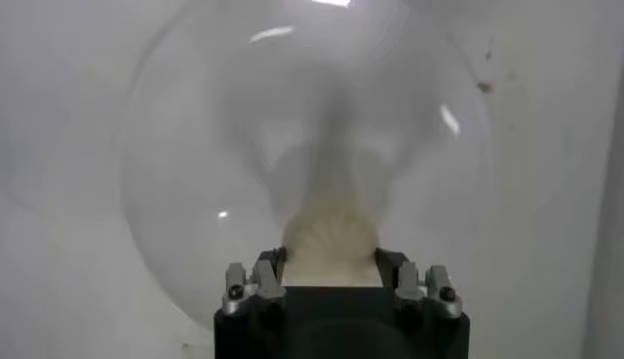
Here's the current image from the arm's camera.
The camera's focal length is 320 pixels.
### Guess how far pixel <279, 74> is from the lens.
~0.268 m.

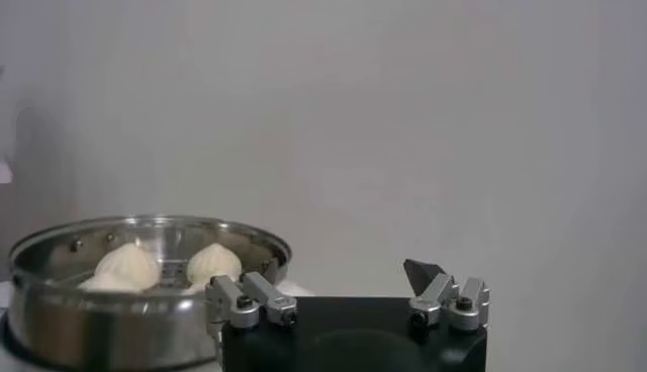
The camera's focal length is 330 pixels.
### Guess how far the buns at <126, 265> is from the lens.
~0.417 m.

